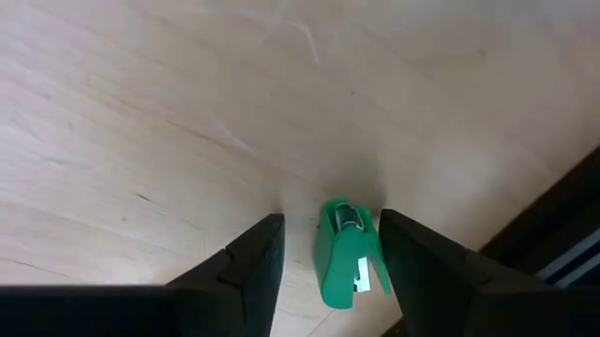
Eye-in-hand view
the small green stapler at 346,255 depth - 9.3 cm
closest between the point at 44,59 and the point at 368,191 - the point at 44,59
viewer distance to the point at 150,21 - 6.4 cm
the point at 5,244 z-depth - 8.9 cm
nearer the camera, the point at 172,79 or the point at 389,241 - the point at 172,79
